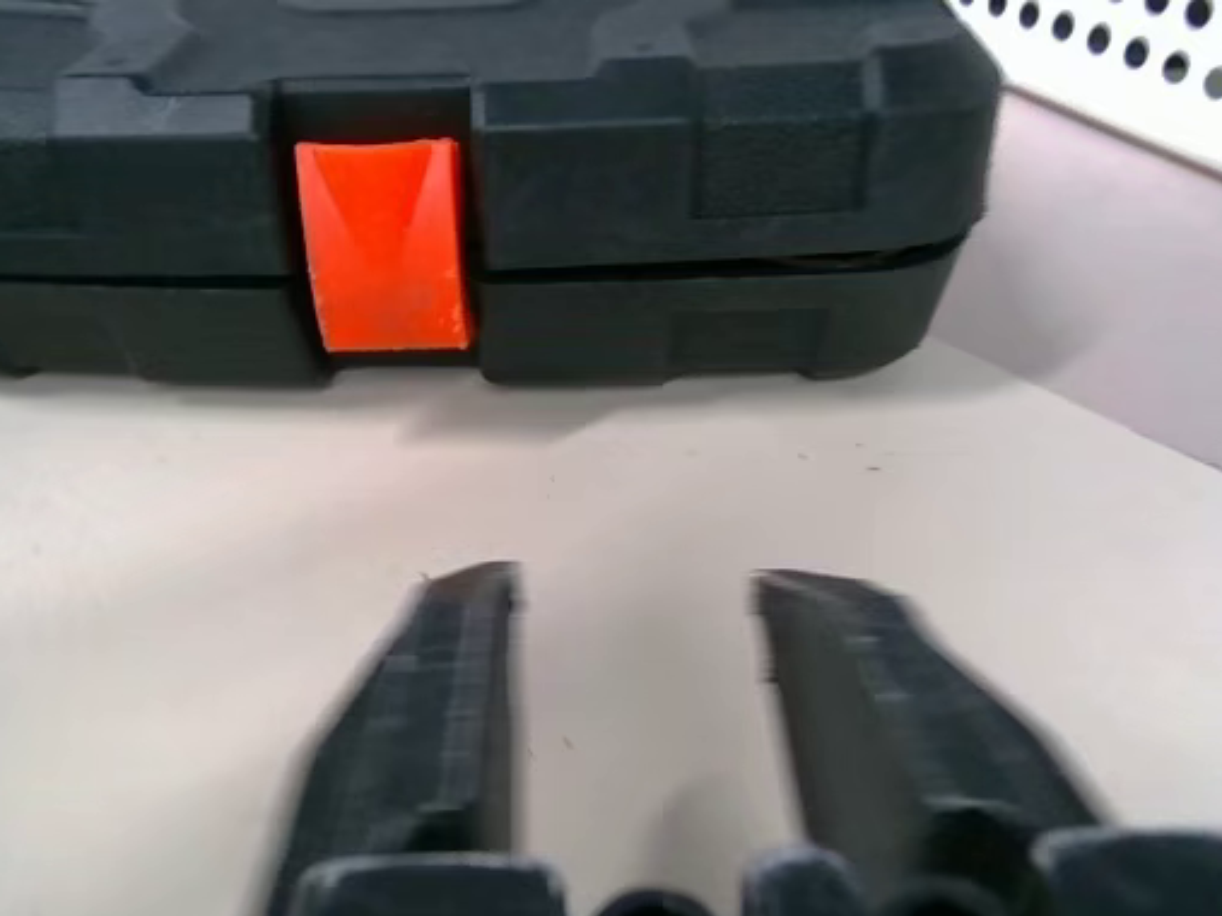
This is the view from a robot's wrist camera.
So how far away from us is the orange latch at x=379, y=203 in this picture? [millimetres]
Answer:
170
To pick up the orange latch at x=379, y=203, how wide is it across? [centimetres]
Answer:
2.8
